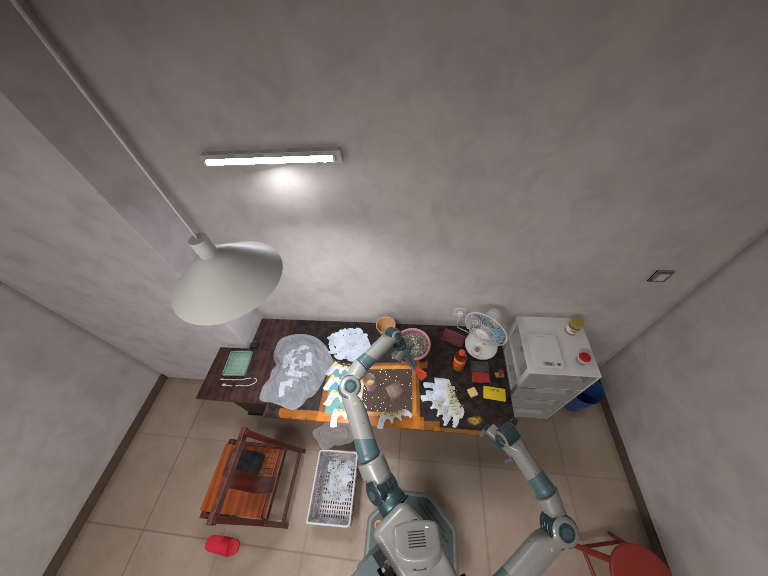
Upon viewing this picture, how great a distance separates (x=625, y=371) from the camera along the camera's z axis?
208.9 centimetres

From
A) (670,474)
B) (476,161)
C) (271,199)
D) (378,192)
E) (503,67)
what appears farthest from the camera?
(670,474)

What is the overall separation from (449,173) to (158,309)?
1.844 metres

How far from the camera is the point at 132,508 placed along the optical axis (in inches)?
85.53

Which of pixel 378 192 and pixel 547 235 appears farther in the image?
pixel 547 235

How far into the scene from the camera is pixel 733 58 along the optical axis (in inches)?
32.85

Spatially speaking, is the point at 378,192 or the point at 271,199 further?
the point at 271,199

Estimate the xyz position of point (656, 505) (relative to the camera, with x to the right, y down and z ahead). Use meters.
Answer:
(1.684, 1.344, 1.792)

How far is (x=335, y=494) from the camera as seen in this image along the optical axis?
6.661ft

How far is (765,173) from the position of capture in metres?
1.073

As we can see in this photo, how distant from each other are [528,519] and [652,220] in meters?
1.978

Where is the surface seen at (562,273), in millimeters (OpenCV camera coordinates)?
(973, -79, 1580)

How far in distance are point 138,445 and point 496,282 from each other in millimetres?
3143

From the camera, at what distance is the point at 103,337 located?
2.199 meters

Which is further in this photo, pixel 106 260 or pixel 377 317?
pixel 377 317

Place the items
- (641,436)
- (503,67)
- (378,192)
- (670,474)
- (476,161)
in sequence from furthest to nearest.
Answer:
1. (641,436)
2. (670,474)
3. (378,192)
4. (476,161)
5. (503,67)

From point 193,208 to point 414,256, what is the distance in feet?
3.814

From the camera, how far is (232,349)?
2099 mm

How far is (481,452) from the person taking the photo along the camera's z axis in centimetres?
220.8

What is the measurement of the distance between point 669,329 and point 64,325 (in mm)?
3908

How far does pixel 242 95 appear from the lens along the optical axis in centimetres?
103.6

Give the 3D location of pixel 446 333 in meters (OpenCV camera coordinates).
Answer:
(0.438, 0.319, 2.031)

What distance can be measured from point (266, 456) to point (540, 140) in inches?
90.30
